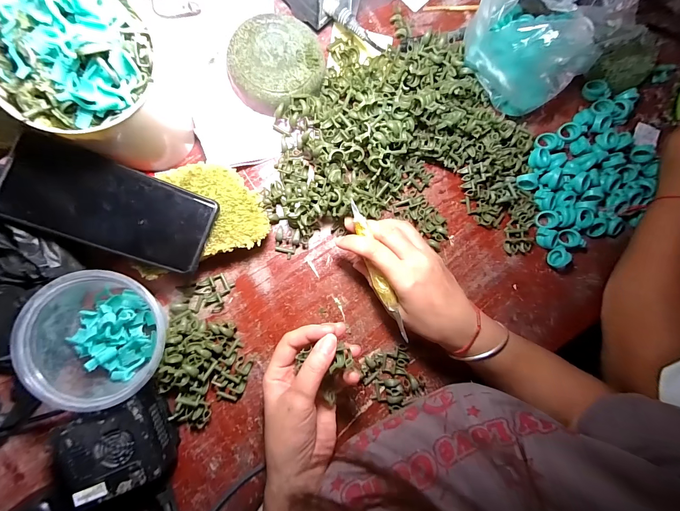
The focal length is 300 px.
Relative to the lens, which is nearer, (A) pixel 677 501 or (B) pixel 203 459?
(A) pixel 677 501

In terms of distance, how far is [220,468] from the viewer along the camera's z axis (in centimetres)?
32.0

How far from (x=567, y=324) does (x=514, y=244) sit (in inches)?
4.77

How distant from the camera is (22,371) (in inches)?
9.89

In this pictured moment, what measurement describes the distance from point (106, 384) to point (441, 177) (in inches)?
16.44

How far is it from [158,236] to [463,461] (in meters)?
0.31

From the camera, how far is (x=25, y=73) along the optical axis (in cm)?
20.4

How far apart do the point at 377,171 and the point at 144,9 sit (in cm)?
31.2

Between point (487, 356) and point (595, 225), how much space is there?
23.9cm

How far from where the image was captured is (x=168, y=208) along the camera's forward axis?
10.95 inches

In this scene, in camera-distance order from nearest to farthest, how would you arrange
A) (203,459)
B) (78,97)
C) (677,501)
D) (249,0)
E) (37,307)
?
1. (677,501)
2. (78,97)
3. (37,307)
4. (203,459)
5. (249,0)

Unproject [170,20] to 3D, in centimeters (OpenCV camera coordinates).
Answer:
(-18.9, -26.2, 33.8)

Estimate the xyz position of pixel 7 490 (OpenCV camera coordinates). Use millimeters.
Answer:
(-321, 226, 292)

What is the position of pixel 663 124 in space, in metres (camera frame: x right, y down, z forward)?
(0.461, -0.187, 0.431)

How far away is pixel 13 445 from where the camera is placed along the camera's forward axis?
299 millimetres

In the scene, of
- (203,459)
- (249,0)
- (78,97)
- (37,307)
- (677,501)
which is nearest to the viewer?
(677,501)

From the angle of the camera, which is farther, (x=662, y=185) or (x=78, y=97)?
(x=662, y=185)

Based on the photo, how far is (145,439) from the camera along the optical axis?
0.881 feet

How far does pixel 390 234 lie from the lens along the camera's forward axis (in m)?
0.30

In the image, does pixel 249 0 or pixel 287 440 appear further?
pixel 249 0

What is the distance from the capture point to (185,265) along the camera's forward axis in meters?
0.28

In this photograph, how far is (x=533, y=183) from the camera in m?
0.38

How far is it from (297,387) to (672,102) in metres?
0.65
